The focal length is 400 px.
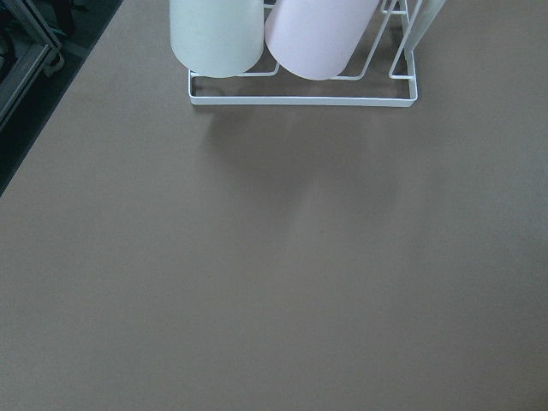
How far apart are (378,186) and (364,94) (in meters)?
0.098

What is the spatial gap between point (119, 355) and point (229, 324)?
96 millimetres

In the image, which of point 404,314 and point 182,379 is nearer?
point 182,379

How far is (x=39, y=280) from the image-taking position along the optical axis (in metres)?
0.346

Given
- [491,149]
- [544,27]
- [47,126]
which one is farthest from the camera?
[544,27]

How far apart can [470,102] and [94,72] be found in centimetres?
38.6

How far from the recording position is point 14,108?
1177 mm

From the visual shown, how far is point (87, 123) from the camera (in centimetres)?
38.0

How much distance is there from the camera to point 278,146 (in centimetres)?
39.1

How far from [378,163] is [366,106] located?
0.063 meters

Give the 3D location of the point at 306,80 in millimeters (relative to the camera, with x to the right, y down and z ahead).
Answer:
(32, -130, 407)

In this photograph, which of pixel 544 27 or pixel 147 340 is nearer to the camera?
pixel 147 340

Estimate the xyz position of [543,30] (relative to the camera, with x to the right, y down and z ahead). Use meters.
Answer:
(0.305, -0.201, 0.448)

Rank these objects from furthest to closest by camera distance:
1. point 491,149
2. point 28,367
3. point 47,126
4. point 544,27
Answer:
point 544,27 > point 491,149 > point 47,126 > point 28,367

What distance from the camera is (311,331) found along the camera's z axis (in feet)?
1.160

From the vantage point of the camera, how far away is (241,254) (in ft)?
1.196

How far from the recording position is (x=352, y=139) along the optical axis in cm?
39.9

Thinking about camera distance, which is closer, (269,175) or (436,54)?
(269,175)

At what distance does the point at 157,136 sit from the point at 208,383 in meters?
0.229

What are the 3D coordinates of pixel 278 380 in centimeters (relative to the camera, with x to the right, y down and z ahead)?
(0.4, 14.9, 34.2)

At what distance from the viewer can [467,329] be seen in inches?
14.37

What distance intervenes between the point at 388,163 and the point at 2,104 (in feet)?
3.919

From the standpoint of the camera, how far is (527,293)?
377mm
